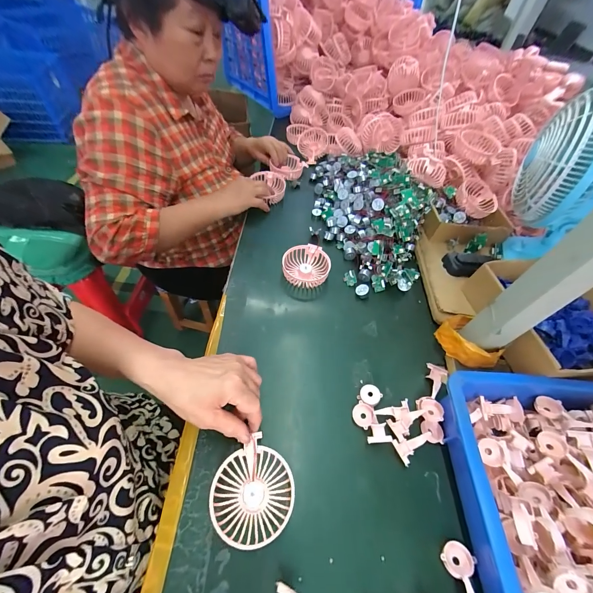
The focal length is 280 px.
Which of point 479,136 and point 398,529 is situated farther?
point 479,136

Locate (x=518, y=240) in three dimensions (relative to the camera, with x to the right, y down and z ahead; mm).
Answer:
(466, -117, 582)

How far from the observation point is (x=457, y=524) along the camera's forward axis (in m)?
0.33

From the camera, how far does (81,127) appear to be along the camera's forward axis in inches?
19.95

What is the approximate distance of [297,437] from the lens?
0.38 metres

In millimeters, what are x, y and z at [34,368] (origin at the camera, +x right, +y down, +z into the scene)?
(-198, 54, 220)

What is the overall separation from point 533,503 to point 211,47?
86.7cm

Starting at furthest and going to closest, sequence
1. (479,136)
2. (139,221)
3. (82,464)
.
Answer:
(479,136) > (139,221) > (82,464)

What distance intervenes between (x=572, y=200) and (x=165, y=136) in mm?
702

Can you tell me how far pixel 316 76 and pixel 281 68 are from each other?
12.0 centimetres

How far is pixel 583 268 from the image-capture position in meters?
0.28

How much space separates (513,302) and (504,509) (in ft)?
0.76

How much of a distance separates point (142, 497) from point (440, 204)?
68.8 cm

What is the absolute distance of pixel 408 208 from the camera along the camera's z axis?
1.794ft

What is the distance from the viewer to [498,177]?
60.9cm

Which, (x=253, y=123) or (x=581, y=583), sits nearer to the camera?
(x=581, y=583)

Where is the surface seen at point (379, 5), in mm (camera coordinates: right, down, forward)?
(262, -915, 857)

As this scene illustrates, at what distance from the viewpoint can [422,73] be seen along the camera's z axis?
783 millimetres

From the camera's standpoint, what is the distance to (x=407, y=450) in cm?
36.4

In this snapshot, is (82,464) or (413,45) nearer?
(82,464)

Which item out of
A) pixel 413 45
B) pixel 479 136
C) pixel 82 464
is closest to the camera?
pixel 82 464

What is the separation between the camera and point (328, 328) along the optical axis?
0.49m

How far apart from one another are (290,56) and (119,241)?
0.78 m
